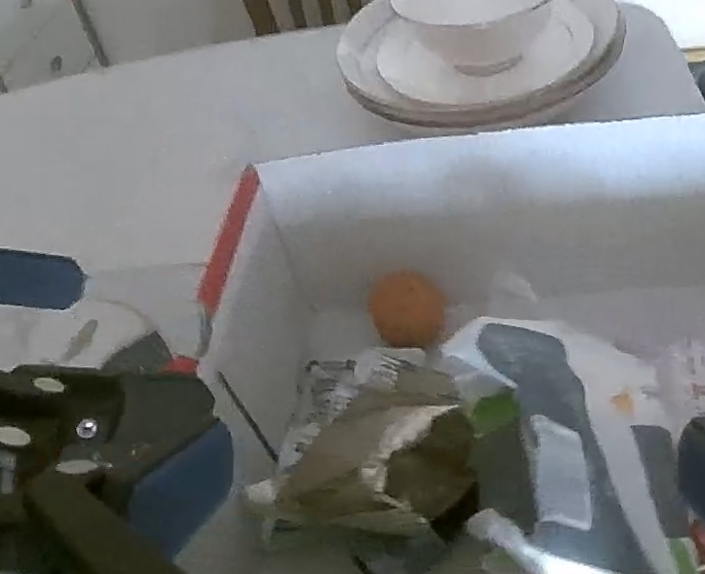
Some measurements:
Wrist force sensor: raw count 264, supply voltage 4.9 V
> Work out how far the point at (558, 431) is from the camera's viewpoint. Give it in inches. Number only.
8.2
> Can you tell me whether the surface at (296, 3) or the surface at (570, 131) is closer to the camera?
surface at (570, 131)
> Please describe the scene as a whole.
An open white box with red along one edge stands on a pale table, holding a round orange item and several crumpled packages. Behind it is a stack of pale crockery. Dark gripper parts with blue sections are visible at the left edge.
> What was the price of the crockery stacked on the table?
The photo cannot show that.
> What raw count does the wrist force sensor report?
264
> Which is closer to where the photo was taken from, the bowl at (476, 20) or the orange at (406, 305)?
orange
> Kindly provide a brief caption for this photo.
Open white box with packaging inside
